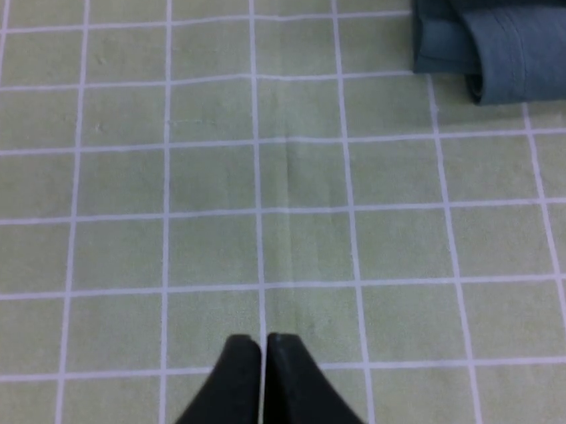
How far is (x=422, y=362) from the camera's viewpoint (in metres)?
0.28

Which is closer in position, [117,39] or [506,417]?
[506,417]

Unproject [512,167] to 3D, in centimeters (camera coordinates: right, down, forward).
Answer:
(11.8, -2.3, 31.9)

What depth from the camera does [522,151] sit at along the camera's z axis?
322mm

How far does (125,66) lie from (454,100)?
18.2 centimetres

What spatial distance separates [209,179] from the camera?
1.029ft

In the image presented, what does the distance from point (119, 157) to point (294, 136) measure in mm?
94

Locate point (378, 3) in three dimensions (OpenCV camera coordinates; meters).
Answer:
(0.054, -0.120, 0.354)

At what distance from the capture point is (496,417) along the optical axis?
0.902 ft

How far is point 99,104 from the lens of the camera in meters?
0.33

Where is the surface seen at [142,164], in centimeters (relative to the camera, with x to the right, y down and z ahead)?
(-7.4, -2.5, 31.6)

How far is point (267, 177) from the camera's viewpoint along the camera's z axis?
1.031 ft

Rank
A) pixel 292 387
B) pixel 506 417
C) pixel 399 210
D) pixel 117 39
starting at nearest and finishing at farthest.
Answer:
pixel 292 387, pixel 506 417, pixel 399 210, pixel 117 39

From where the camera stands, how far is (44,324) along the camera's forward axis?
0.937 feet

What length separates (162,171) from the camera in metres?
0.32

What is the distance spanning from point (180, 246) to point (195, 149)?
54 mm

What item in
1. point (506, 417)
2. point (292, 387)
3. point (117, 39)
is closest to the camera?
point (292, 387)

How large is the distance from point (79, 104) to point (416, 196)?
187 mm

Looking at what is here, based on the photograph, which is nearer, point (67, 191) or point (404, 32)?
point (67, 191)

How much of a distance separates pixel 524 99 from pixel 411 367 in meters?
0.15

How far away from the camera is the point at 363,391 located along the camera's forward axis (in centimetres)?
27.8

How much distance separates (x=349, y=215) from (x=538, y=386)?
0.12 metres
